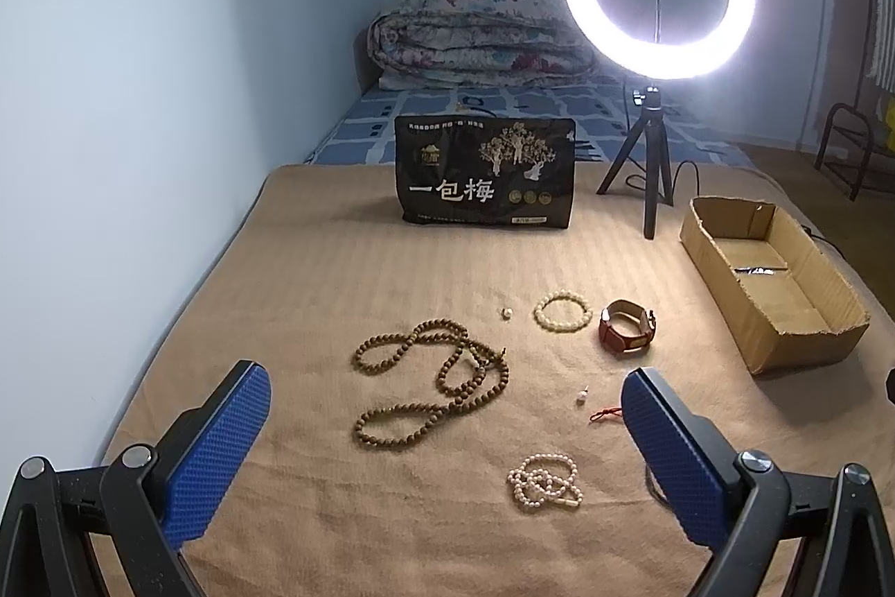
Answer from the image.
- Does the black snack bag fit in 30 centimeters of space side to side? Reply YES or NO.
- YES
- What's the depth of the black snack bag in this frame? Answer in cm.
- roughly 55.6 centimeters
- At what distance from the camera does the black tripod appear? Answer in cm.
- roughly 52.4 centimeters
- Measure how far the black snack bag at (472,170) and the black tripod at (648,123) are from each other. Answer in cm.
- roughly 25.9 centimeters
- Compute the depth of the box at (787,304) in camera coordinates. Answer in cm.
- roughly 39.6 centimeters
